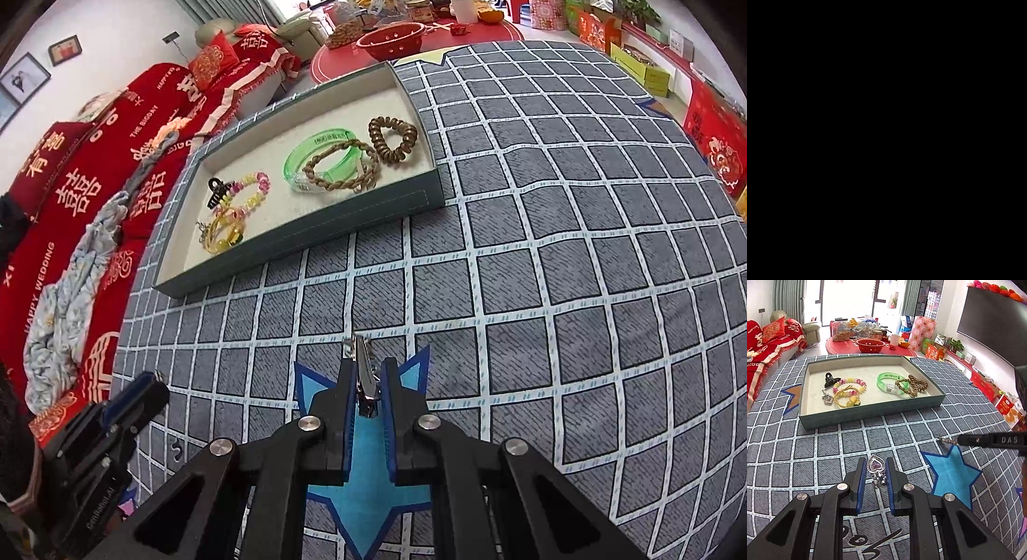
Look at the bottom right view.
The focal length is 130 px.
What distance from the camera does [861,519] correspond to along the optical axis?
12.2 cm

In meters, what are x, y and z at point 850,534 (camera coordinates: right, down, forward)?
(-0.039, 0.132, 0.106)

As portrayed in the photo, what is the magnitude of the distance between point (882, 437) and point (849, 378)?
16.9cm

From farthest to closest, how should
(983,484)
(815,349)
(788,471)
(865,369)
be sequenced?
(815,349)
(865,369)
(983,484)
(788,471)

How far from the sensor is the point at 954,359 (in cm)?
183.4

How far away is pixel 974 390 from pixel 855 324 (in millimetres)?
1376

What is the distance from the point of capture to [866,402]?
0.836 feet

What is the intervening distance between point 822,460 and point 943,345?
2779 millimetres

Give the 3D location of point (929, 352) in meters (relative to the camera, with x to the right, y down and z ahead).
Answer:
(0.796, -1.251, 2.146)

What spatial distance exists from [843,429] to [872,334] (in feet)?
3.578

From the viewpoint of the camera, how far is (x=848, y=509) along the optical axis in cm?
5.8

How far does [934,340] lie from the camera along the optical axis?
227.3 centimetres

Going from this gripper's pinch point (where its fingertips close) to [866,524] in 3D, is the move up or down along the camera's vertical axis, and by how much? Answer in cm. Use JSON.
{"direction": "down", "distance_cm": 7.9}

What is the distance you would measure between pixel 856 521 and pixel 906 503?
0.101 metres

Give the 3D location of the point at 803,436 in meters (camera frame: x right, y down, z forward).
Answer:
(-0.134, 0.025, 0.183)

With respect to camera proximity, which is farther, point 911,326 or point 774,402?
point 911,326

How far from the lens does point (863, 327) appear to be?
0.989 meters

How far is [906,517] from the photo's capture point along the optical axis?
0.131m

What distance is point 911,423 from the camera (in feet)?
0.795

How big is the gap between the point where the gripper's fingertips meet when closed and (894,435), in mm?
93

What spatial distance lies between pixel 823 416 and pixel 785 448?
0.084m

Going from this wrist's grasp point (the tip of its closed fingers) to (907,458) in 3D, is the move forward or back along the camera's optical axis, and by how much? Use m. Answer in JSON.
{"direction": "forward", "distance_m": 0.063}

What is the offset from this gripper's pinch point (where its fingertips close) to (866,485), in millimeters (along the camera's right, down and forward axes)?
(-16, 41, 26)

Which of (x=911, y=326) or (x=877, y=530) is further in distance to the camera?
(x=911, y=326)

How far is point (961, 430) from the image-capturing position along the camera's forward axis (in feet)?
0.837

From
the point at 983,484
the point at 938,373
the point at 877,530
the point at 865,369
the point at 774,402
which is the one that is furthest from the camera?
the point at 938,373

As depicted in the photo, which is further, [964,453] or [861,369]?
[861,369]
